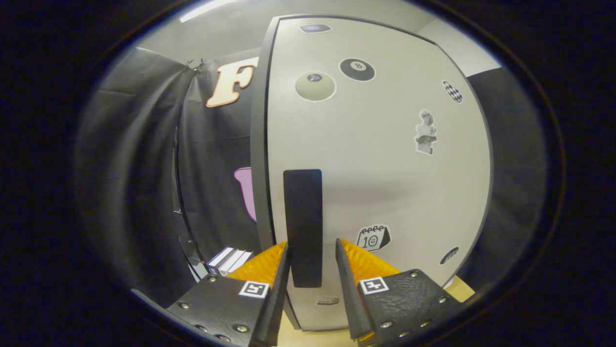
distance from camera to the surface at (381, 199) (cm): 14.0
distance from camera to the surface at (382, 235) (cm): 13.9
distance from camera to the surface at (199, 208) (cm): 27.0
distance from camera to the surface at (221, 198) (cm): 27.0
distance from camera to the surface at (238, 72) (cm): 25.6
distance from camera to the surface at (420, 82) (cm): 13.8
